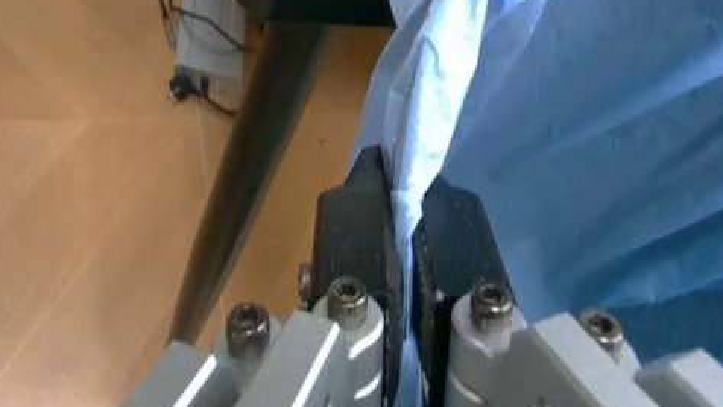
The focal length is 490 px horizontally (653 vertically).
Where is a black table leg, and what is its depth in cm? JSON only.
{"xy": [284, 72], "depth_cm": 35.2}
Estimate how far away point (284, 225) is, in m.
1.006
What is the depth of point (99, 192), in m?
0.884
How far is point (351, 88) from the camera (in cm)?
120.8
